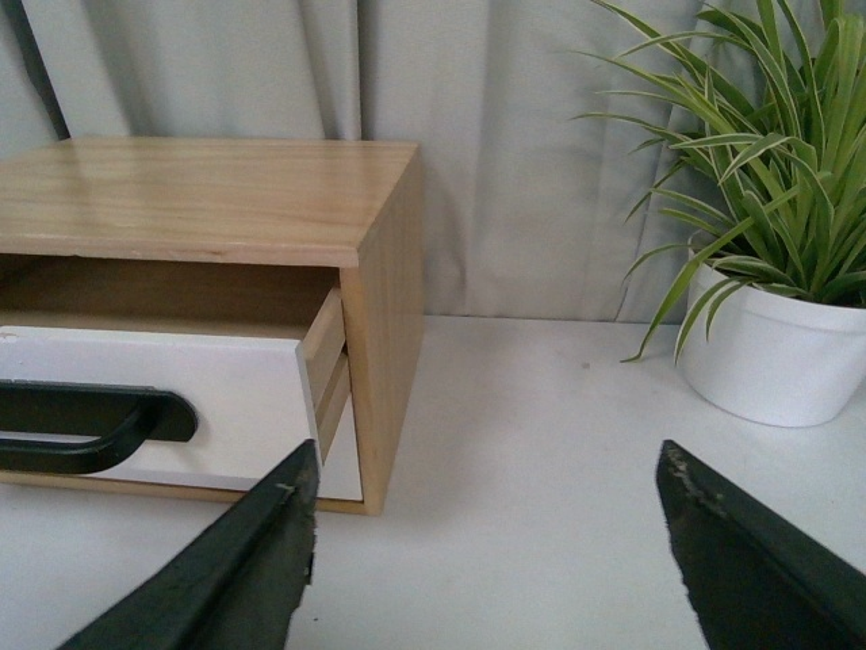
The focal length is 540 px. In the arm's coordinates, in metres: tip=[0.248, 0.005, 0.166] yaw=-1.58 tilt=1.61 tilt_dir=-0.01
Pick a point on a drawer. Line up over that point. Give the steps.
Drawer: at (203, 394)
Going straight down, the gripper lands: below the picture
Error right in the picture ≈ -0.113 m
Error up in the picture ≈ 0.120 m
Picture right, in the arm's axes = (cos(yaw), sin(yaw)) = (cos(-1.58), sin(-1.58)) = (-0.009, -1.000)
Picture up, in the arm's axes = (-sin(yaw), cos(yaw)) = (1.000, -0.009)
Move = error right × picture right + error up × picture up = -0.113 × (-0.009, -1.000) + 0.120 × (1.000, -0.009) = (0.121, 0.112) m
Target = tip + move = (0.248, 0.005) + (0.121, 0.112) = (0.369, 0.117) m
Length of the move = √(0.121² + 0.112²) = 0.165 m
Lined up already (within 0.02 m)? 0.165 ≥ 0.02, so no
